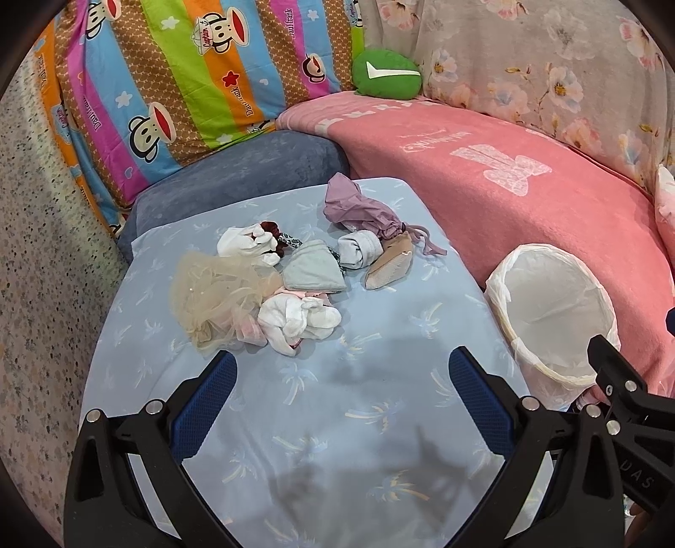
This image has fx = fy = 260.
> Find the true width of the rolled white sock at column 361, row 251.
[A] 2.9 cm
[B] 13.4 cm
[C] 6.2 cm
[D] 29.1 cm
C
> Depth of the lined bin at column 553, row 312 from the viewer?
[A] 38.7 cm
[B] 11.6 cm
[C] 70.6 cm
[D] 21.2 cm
A
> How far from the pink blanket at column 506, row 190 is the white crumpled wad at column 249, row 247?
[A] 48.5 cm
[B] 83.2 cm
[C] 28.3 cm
A
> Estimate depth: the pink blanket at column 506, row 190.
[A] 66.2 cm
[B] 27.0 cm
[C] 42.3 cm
C
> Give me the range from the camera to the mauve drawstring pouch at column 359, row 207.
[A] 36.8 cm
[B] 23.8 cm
A
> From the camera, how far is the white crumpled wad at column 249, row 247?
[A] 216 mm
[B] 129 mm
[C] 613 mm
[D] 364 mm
D
